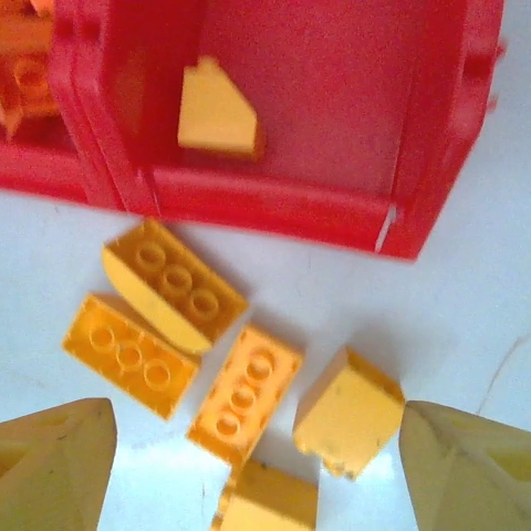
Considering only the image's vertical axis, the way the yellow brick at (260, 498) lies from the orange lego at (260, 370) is down.
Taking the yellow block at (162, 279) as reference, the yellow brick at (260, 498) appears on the right side in the photo.
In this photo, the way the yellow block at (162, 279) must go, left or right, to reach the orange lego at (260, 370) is right.
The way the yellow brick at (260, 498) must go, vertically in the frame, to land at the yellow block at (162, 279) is up.
